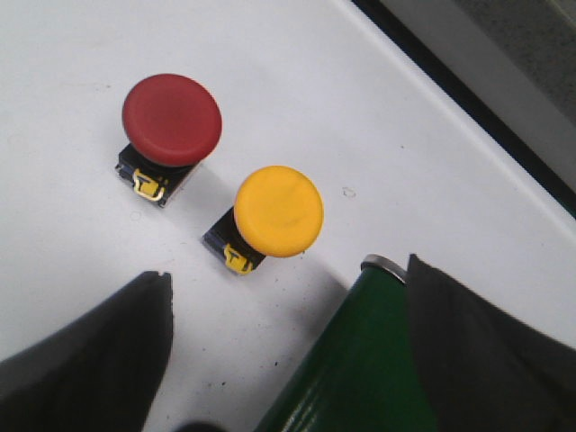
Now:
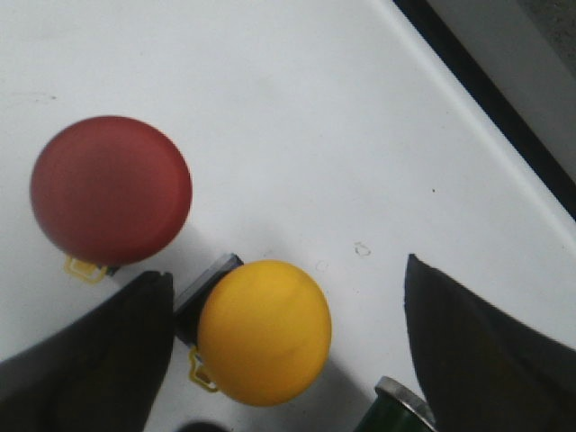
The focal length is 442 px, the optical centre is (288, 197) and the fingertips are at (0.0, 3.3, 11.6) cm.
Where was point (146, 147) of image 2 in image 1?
[194, 93]
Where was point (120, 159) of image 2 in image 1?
[177, 100]
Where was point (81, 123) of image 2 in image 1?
[150, 77]
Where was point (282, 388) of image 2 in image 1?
[288, 244]
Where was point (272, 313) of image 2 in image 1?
[280, 196]
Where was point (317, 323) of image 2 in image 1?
[312, 206]
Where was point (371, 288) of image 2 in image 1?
[358, 221]
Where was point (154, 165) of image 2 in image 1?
[199, 105]
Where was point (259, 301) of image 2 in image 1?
[271, 188]
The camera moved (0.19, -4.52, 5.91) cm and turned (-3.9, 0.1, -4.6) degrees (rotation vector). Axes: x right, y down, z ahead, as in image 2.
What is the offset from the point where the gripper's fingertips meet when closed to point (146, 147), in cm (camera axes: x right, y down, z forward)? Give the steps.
Match in image 1: (194, 93)
Lens distortion: small
Corrected for the turn = (194, 93) rotated by (3.9, -0.1, 4.6) degrees = (201, 53)
Shift in y = 53 − 147 = -94 px
Pixels from centre = 53 − 197 = -144 px
Depth = (focal length × move down − pixels from centre × move ahead) / shift = (442 × (-4.52) − (-144) × 5.91) / (-94) = (-1997.84 − (-851.04)) / (-94) = -1146.8 / (-94) = 12.2 cm
Right of the camera = (x − centre x) × depth / focal length = (146 − 288) × 12.2 / 442 = -3.9 cm
Down from the camera = (y − centre y) × depth / focal length = (147 − 197) × 12.2 / 442 = -1.4 cm
From the fingertips = (right, down, depth) − fingertips = (-3.9, -1.4, 12.2) − (0.0, 3.3, 11.6) = (-3.9, -4.7, 0.6) cm
Is that point where the fingertips would close? no
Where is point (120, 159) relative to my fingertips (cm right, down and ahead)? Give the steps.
Match in image 1: (177, 100)
Lens distortion: small
Corrected for the turn = (177, 100) rotated by (3.9, -0.1, 4.6) degrees = (184, 59)
Shift in y = 59 − 159 = -100 px
Pixels from centre = 59 − 197 = -138 px
Depth = (focal length × move down − pixels from centre × move ahead) / shift = (442 × (-4.52) − (-138) × 5.91) / (-100) = (-1997.84 − (-815.58)) / (-100) = -1182.26 / (-100) = 11.8 cm
Right of the camera = (x − centre x) × depth / focal length = (120 − 288) × 11.8 / 442 = -4.5 cm
Down from the camera = (y − centre y) × depth / focal length = (159 − 197) × 11.8 / 442 = -1.0 cm
From the fingertips = (right, down, depth) − fingertips = (-4.5, -1.0, 11.8) − (0.0, 3.3, 11.6) = (-4.5, -4.3, 0.2) cm
Is that point where the fingertips would close? no
